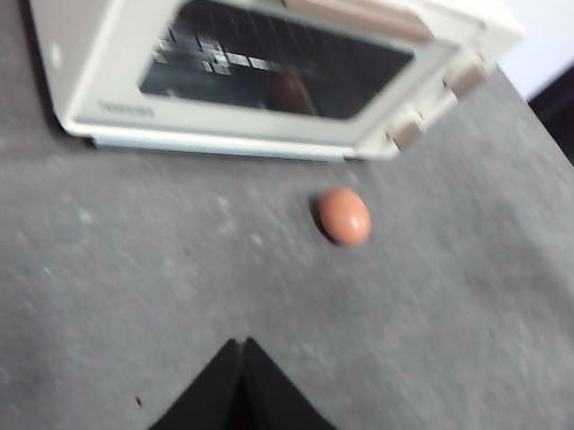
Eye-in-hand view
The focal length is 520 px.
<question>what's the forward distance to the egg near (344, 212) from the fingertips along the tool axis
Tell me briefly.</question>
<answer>36.1 centimeters from the fingertips.</answer>
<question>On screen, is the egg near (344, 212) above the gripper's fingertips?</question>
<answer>Yes.</answer>
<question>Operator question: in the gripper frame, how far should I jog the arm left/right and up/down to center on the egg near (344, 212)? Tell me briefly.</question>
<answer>Move 9.5 centimeters to the right and 8.8 centimeters down.</answer>
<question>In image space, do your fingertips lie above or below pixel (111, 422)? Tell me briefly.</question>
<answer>In the frame, the fingertips are above pixel (111, 422).</answer>
